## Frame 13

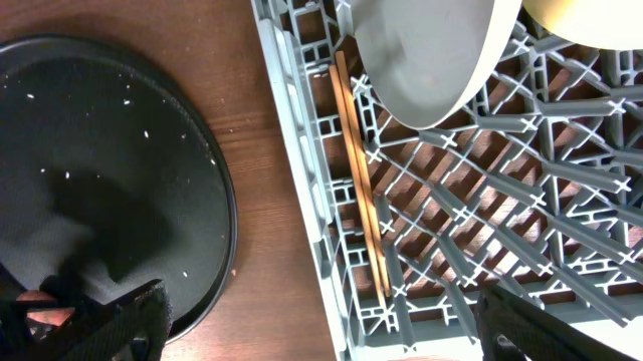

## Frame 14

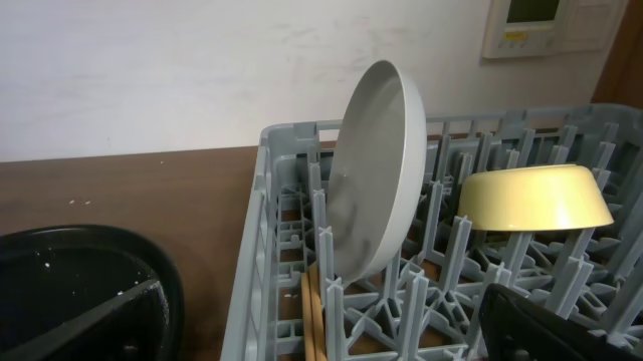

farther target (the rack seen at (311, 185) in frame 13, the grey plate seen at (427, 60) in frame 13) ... The rack.
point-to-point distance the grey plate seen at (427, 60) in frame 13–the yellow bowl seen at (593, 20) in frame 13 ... 103 mm.
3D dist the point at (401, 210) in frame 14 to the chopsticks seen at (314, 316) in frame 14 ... 120 mm.
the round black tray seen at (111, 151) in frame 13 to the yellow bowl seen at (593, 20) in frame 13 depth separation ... 156 mm.
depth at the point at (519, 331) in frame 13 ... 74 mm.
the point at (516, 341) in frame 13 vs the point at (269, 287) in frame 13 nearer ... The point at (516, 341) in frame 13.
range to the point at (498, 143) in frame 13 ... 307 mm.
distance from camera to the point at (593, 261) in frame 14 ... 311 mm.
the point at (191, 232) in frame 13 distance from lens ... 365 mm.
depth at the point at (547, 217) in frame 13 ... 315 mm.
